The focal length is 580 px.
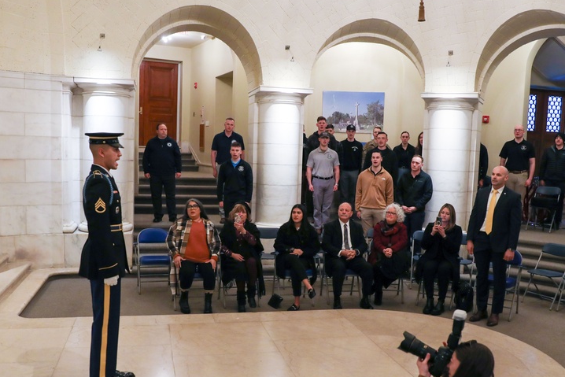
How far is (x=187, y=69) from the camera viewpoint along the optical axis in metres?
14.0

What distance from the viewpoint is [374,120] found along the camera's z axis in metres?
11.4

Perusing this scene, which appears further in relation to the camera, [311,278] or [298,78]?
[298,78]

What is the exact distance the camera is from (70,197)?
7381mm

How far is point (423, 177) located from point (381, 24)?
2250 millimetres

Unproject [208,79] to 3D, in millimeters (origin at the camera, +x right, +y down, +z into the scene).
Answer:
(-1622, -2398, 12877)

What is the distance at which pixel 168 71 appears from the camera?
13.9 m

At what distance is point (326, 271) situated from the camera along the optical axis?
21.1ft

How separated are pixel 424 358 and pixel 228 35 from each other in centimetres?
672

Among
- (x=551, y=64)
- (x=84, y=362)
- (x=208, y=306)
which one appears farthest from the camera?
(x=551, y=64)

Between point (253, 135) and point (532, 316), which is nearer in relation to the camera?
point (532, 316)

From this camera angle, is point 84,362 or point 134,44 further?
point 134,44

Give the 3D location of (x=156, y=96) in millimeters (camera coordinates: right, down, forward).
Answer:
(-3014, -2189, 13907)

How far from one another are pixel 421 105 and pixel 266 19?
459 centimetres

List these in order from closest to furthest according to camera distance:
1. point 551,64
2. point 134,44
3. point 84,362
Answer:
1. point 84,362
2. point 134,44
3. point 551,64

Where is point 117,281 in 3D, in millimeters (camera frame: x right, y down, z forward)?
(-1057, 595, 3676)

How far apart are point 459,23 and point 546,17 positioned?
42.7 inches

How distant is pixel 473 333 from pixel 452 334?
3347 mm

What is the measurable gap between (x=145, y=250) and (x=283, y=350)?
3.53 m

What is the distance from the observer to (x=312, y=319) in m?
5.46

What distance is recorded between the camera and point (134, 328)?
4.98 meters

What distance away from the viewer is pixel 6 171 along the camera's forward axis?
6.85m

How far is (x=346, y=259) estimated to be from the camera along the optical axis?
6.29 m
